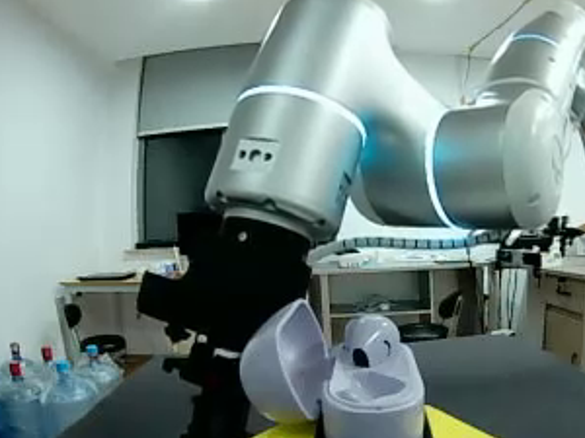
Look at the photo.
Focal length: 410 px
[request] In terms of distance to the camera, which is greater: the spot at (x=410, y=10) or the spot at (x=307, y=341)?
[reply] Farther: the spot at (x=410, y=10)
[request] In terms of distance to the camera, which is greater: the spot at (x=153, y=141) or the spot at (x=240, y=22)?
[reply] Farther: the spot at (x=153, y=141)
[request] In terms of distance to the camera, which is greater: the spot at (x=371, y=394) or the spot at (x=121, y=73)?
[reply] Farther: the spot at (x=121, y=73)
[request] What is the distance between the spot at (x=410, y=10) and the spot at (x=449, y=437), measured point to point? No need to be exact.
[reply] My estimate is 2.9 metres.
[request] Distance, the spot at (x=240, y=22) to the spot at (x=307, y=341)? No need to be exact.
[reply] Around 3.0 metres, point to point.
